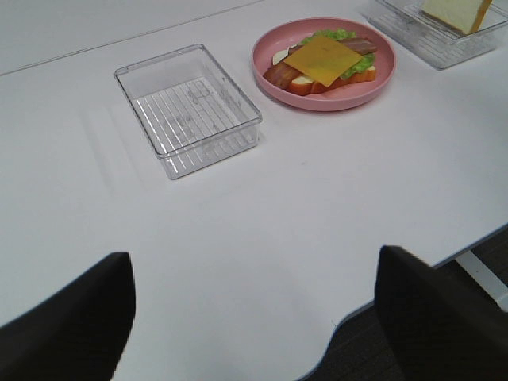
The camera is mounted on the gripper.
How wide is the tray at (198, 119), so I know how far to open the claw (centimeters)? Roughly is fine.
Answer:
~14 centimeters
